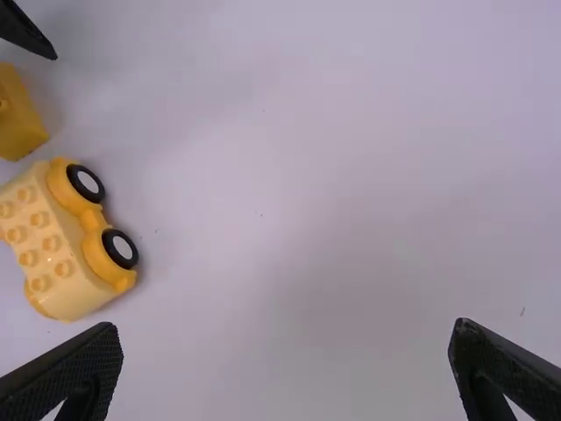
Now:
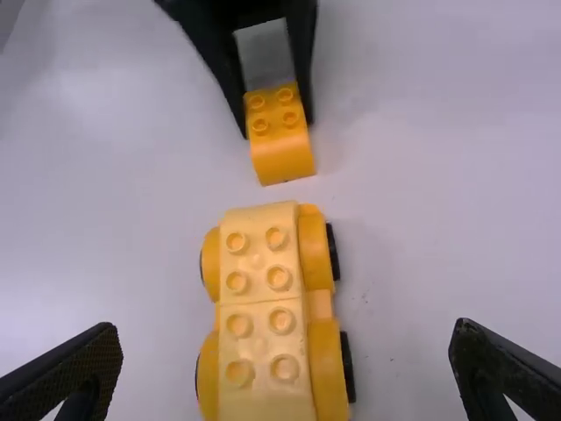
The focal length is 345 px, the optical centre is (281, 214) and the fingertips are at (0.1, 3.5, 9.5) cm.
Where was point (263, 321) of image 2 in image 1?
[40, 248]
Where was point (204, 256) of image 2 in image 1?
out of view
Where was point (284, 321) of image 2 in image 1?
[52, 242]
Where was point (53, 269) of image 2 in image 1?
out of view
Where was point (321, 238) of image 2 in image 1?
[64, 182]
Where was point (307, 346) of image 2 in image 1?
[75, 250]
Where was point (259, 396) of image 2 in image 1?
[56, 289]
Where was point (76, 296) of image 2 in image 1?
out of view
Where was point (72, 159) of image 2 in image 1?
out of view
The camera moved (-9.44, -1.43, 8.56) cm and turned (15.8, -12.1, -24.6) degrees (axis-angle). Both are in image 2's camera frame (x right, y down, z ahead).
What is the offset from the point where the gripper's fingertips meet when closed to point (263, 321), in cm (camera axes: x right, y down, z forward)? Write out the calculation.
Same point in image 1: (40, 248)
Lens distortion: small
Corrected for the turn = (40, 248) rotated by (-15.8, 12.1, 24.6) degrees = (118, 254)
Disparity in x = 118 − 263 = -145 px
Pixels from centre = 118 − 281 = -163 px
Depth = (focal length × move right − pixels from centre × move ahead) / disparity = (345 × (-9.44) − (-163) × 8.56) / (-145) = (-3256.8 − (-1395.28)) / (-145) = -1861.52 / (-145) = 12.8 cm
Right of the camera = (x − centre x) × depth / focal length = (263 − 281) × 12.8 / 345 = -0.7 cm
Down from the camera = (y − centre y) × depth / focal length = (321 − 214) × 12.8 / 345 = 4.0 cm
From the fingertips = (right, down, depth) − fingertips = (-0.7, 4.0, 12.8) − (0.1, 3.5, 9.5) = (-0.8, 0.5, 3.3) cm
Is that point where the fingertips would close? no
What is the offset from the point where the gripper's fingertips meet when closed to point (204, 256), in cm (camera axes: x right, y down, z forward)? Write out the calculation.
Same point in image 1: out of view, so can't triangulate
Depth ≈ 14.8 cm
Right of the camera = (x − centre x) × depth / focal length = (204 − 281) × 14.8 / 345 = -3.3 cm
Down from the camera = (y − centre y) × depth / focal length = (256 − 214) × 14.8 / 345 = 1.8 cm
From the fingertips = (right, down, depth) − fingertips = (-3.3, 1.8, 14.8) − (0.1, 3.5, 9.5) = (-3.4, -1.7, 5.3) cm
Is that point where the fingertips would close? no
